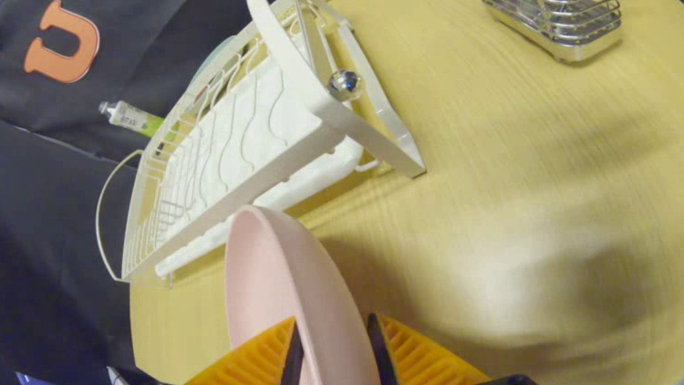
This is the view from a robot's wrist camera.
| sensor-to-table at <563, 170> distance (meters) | 0.120 |
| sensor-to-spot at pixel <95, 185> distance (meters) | 0.771 |
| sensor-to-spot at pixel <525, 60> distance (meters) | 0.150 |
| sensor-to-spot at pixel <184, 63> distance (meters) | 0.675 |
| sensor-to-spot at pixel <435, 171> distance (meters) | 0.176 |
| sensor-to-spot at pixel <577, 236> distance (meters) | 0.105 |
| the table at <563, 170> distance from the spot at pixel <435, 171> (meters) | 0.080 |
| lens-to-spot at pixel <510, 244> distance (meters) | 0.130 |
